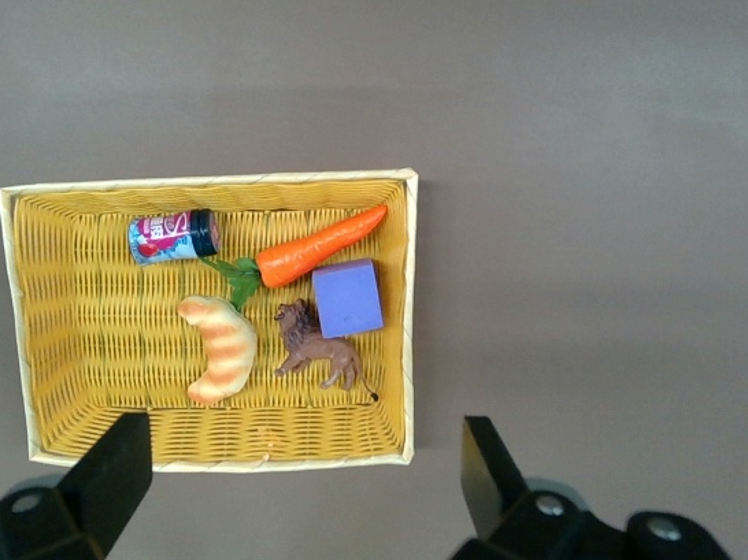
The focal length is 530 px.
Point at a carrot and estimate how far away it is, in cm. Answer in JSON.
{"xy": [287, 260], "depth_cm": 51.4}
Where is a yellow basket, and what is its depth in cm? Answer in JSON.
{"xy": [107, 349], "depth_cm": 56.2}
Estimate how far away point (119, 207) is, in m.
0.52
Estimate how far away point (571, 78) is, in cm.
53.5
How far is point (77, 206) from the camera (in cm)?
51.4
